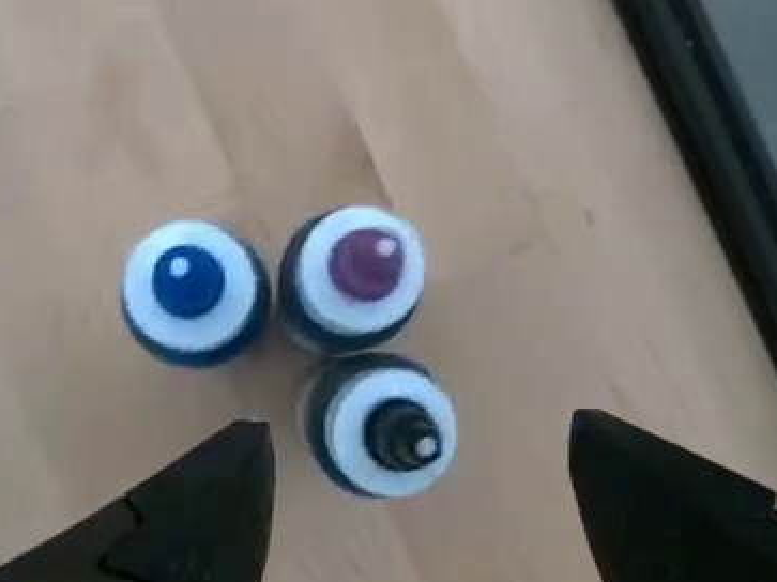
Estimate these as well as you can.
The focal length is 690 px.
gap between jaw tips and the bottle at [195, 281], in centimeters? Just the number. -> 5.8
